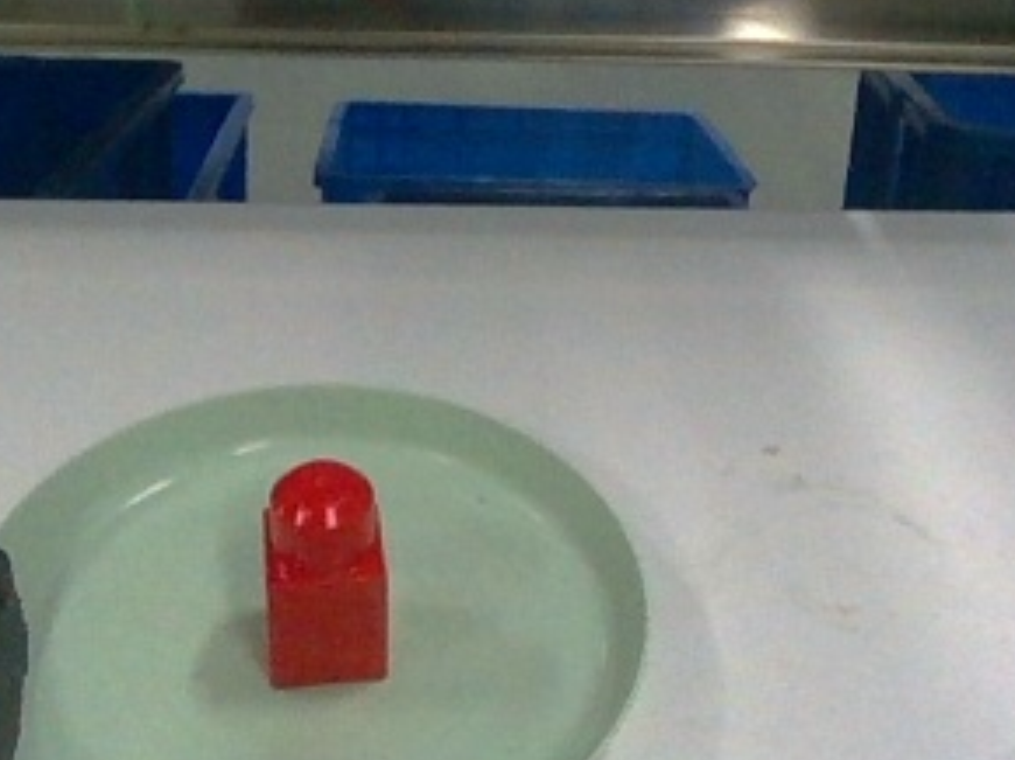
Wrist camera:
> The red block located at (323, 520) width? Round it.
3 cm
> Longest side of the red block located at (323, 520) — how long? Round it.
6 cm
